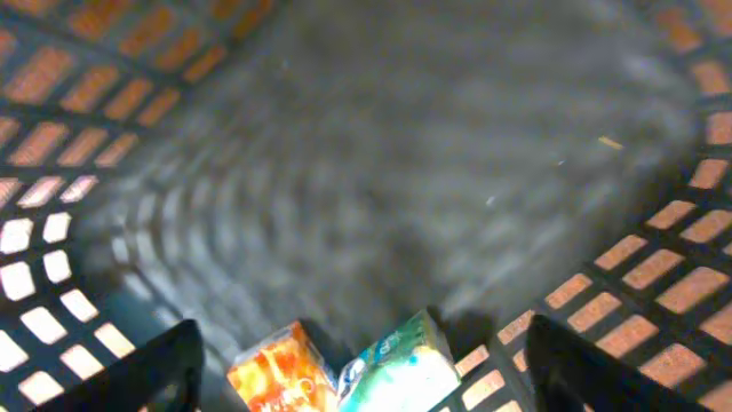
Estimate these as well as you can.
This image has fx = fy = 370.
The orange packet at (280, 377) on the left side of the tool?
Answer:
Yes
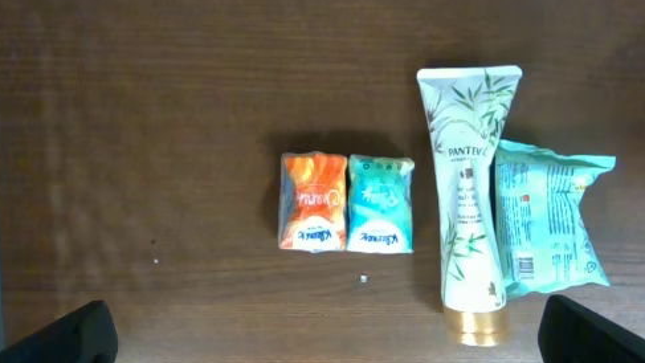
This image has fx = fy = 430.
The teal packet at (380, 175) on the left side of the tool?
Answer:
No
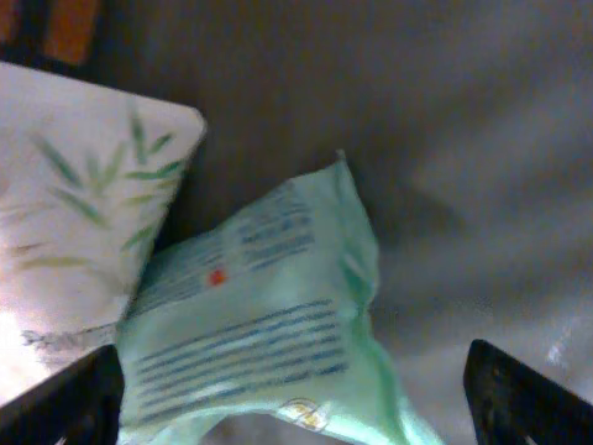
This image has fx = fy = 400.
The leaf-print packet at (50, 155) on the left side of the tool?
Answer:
Yes
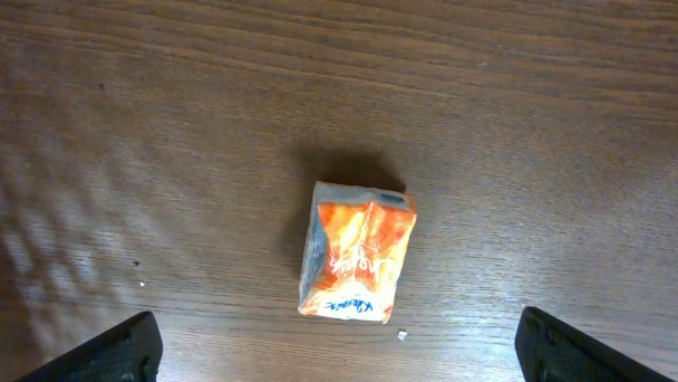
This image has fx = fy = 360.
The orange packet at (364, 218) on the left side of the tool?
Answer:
No
